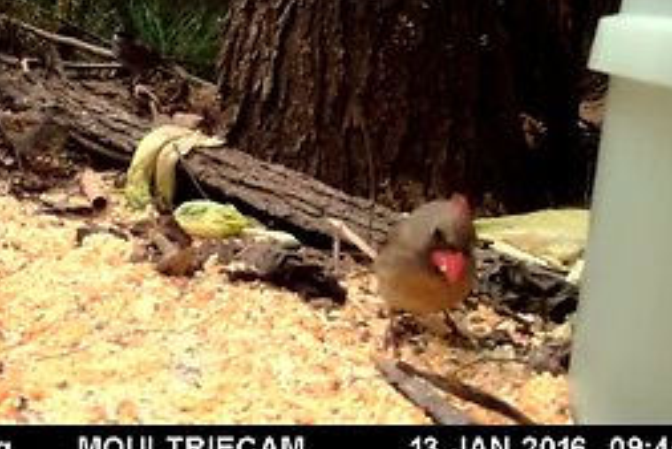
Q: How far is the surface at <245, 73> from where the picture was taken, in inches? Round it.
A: It's 83 in away.
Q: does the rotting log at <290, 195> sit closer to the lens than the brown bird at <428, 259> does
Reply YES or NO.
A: NO
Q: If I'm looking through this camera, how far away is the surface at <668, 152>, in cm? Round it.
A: It's about 130 cm away.
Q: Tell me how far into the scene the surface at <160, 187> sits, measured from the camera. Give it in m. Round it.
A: The depth is 2.00 m.
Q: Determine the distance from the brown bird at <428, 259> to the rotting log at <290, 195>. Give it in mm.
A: roughly 380 mm
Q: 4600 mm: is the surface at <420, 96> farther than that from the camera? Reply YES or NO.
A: NO
